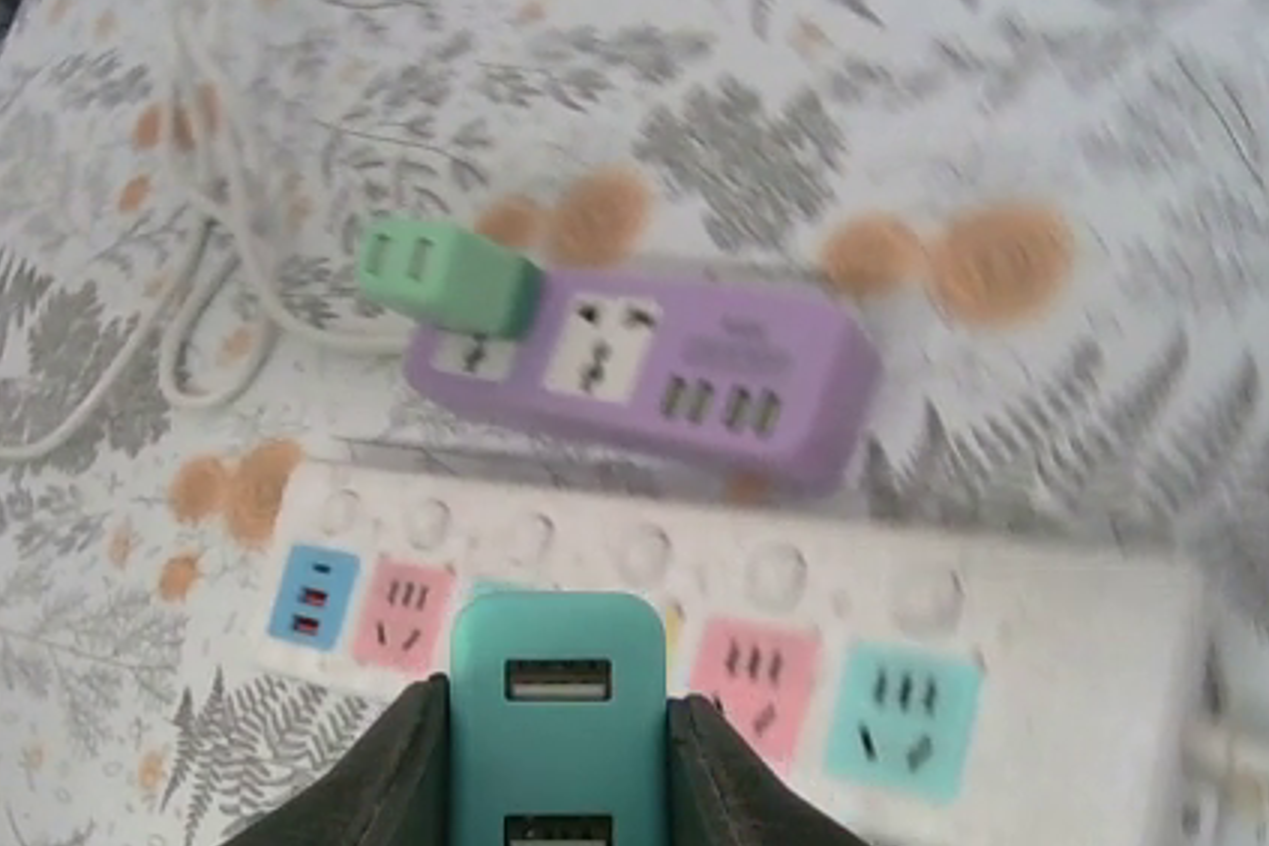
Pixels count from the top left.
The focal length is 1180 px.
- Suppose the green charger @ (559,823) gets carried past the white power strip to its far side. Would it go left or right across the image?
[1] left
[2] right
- 2
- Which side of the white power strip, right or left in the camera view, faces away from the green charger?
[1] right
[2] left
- 1
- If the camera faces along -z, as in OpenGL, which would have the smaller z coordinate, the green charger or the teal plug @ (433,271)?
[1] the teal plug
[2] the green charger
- 1
